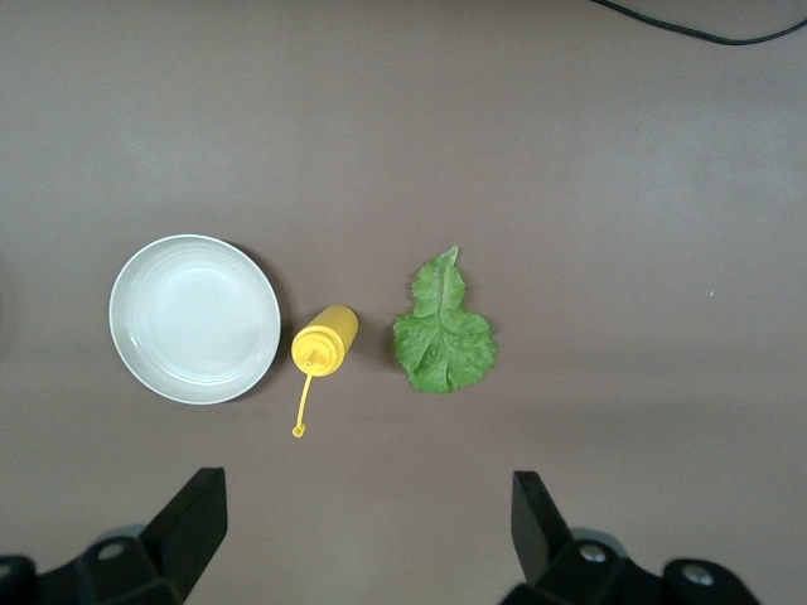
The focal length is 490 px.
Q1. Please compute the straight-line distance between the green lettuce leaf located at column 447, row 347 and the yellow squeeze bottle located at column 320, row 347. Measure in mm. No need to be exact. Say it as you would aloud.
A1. one hundred eighty-four millimetres

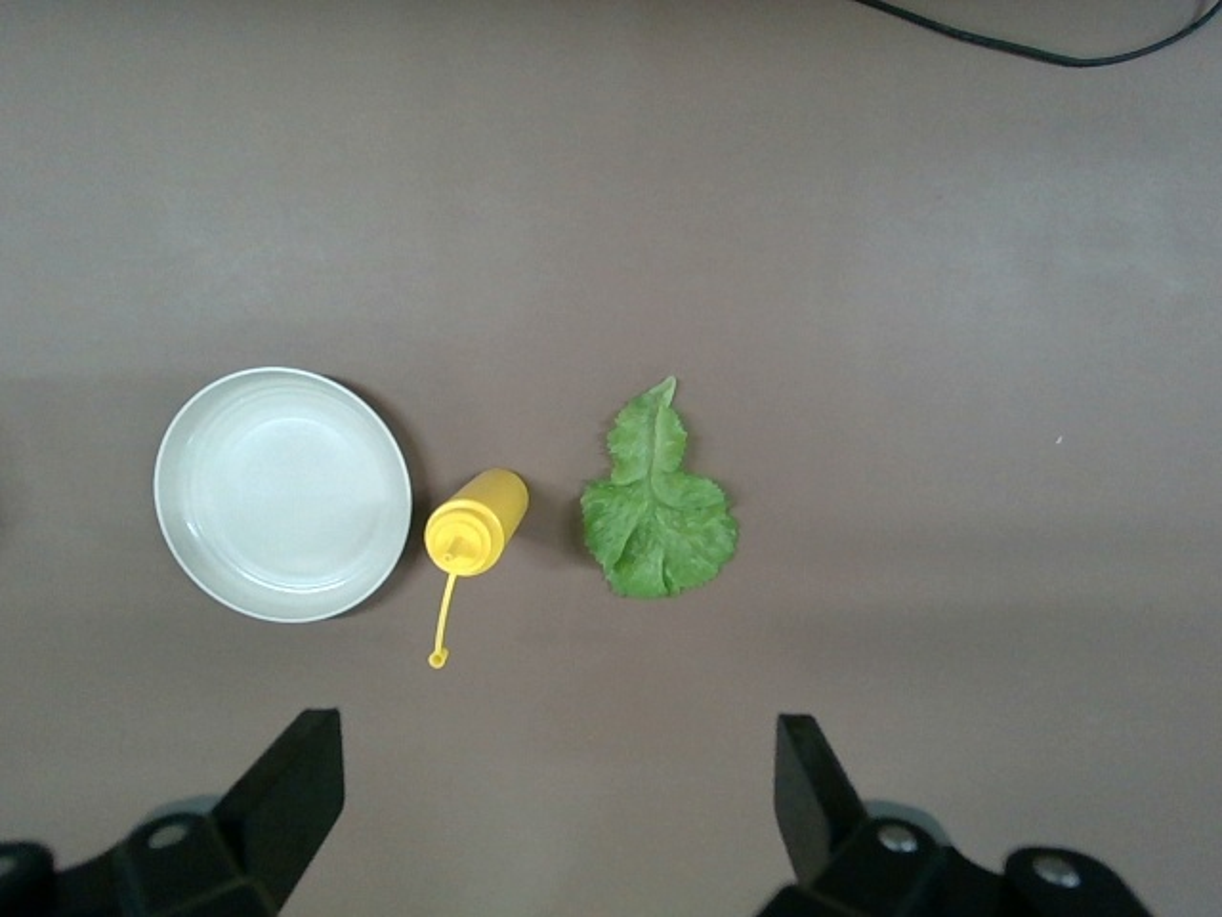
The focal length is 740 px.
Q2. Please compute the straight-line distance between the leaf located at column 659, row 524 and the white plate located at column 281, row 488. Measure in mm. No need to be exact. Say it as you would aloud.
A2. two hundred ninety-nine millimetres

